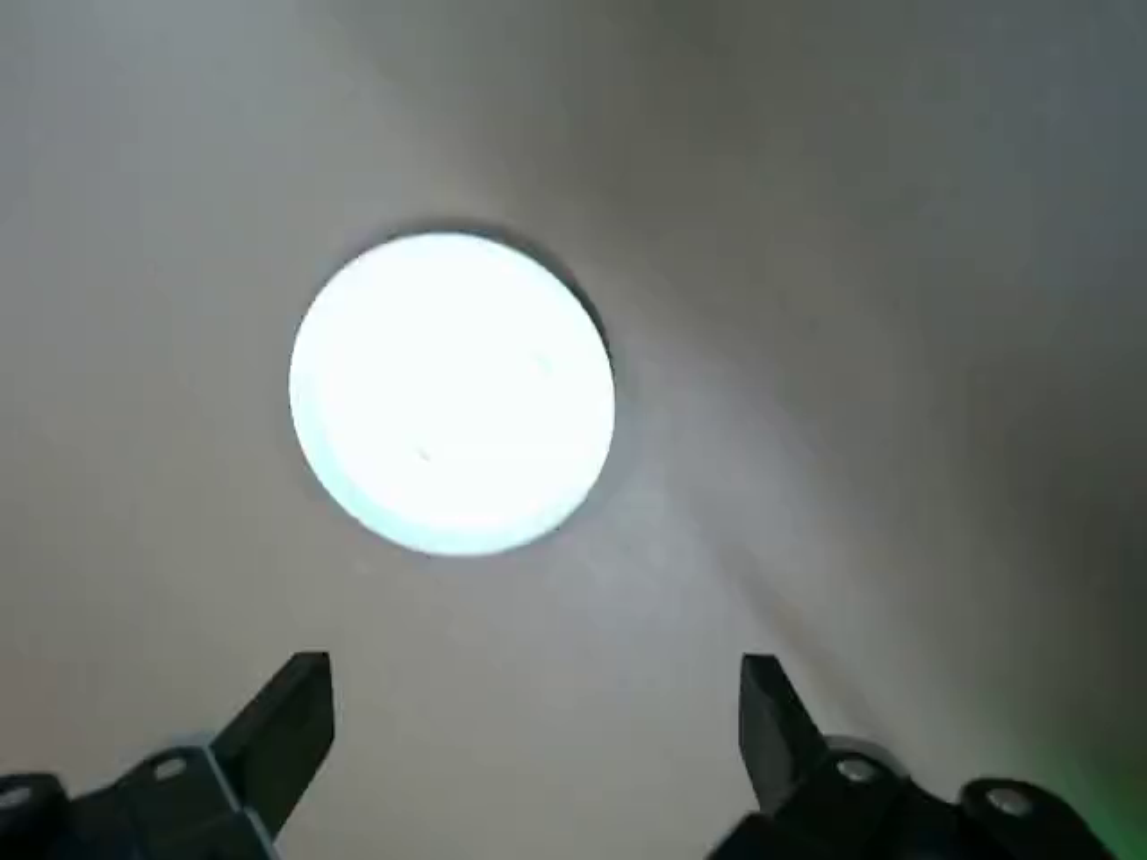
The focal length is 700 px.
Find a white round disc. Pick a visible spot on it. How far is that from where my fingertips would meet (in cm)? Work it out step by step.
Where the fingertips would meet: at (539, 665), depth ≈ 15.6 cm
White round disc: at (452, 375), depth ≈ 40.3 cm
Forward = object depth − fingertip depth = 40.3 − 15.6 = 24.7 cm
Right of the fingertips ≈ -6.4 cm
Down from the fingertips ≈ -8.8 cm
Distance = √(forward² + right² + down²) = √(24.7² + (-6.4)² + (-8.8)²) = 27.0 cm
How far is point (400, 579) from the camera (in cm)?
44.7
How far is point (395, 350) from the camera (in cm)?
39.9
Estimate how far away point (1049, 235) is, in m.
0.372
